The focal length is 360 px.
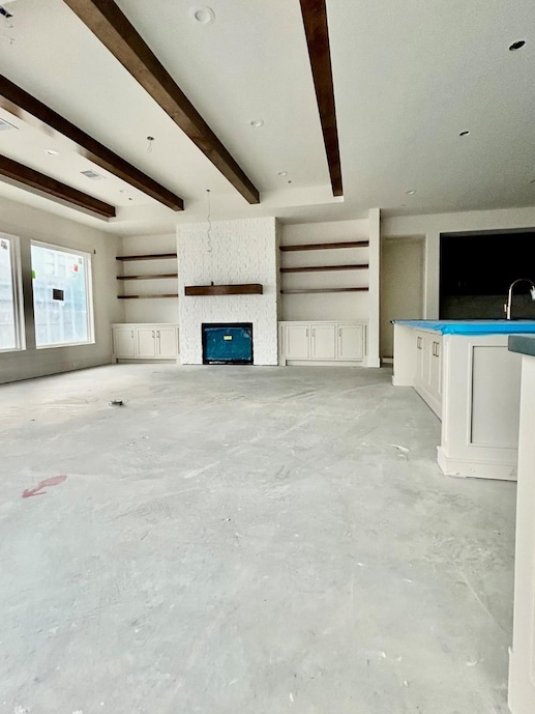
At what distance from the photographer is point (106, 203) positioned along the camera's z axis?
6.93 meters

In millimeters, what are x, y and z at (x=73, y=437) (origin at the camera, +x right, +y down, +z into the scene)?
(-1556, 641, 2969)

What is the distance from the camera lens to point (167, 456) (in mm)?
2514

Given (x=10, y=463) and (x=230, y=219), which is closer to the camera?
(x=10, y=463)

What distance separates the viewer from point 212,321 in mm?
7787

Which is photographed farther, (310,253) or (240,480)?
(310,253)

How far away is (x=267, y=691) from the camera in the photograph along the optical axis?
3.05 ft

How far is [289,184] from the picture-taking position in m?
6.18

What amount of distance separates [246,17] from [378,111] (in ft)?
4.26

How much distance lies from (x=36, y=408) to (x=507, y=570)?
4355 mm

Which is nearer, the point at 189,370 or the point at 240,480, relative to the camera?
the point at 240,480

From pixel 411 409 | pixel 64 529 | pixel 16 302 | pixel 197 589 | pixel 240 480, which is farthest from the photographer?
pixel 16 302

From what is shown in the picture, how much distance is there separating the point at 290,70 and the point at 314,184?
3135mm

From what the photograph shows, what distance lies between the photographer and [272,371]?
22.0ft

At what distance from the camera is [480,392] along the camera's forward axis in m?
2.15

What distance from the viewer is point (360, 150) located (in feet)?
13.1

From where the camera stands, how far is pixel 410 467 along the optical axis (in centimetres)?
226

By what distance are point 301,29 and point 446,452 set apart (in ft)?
10.5

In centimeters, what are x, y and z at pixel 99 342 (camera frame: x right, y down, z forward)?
(-370, -34, 804)

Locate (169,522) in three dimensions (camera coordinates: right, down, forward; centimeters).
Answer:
(-45, 76, 171)

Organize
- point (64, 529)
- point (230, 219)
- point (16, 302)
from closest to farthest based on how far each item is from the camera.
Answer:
point (64, 529) < point (16, 302) < point (230, 219)

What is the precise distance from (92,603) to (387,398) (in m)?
3.55

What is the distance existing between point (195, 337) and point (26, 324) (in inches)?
120
